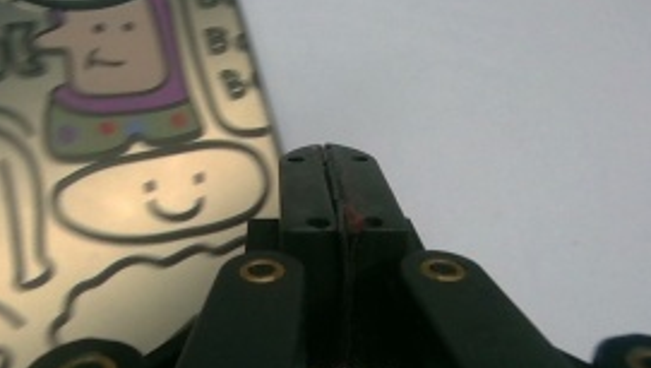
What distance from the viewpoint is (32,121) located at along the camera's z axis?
11.3cm

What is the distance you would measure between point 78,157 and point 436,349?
87 mm

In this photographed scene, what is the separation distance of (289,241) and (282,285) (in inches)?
0.48

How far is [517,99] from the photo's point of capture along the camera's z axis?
0.551 ft

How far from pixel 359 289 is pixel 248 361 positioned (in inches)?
1.19

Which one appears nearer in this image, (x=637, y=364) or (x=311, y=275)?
(x=637, y=364)

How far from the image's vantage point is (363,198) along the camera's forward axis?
9.4cm

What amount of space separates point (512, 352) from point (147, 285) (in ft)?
0.234

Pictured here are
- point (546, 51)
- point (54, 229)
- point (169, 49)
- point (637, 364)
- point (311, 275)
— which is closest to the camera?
point (637, 364)

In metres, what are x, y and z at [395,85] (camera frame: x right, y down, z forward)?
(0.020, -0.029, 0.159)

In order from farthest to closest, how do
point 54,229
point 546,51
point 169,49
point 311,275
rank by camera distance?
point 546,51
point 169,49
point 54,229
point 311,275

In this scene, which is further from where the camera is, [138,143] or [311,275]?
[138,143]

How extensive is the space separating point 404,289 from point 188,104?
0.074 metres

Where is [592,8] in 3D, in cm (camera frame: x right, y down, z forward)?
(9.6, -6.3, 19.8)

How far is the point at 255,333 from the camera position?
0.062 m

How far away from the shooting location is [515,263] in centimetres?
14.0

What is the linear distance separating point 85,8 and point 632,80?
0.569 feet

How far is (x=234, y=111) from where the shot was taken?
0.127m

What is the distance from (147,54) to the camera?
0.128m

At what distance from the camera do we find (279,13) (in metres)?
0.161

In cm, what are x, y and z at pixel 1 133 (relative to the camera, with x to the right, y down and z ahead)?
(-7.0, -1.1, 11.0)

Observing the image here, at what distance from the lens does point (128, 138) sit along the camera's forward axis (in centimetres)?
11.7

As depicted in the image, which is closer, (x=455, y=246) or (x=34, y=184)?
(x=34, y=184)
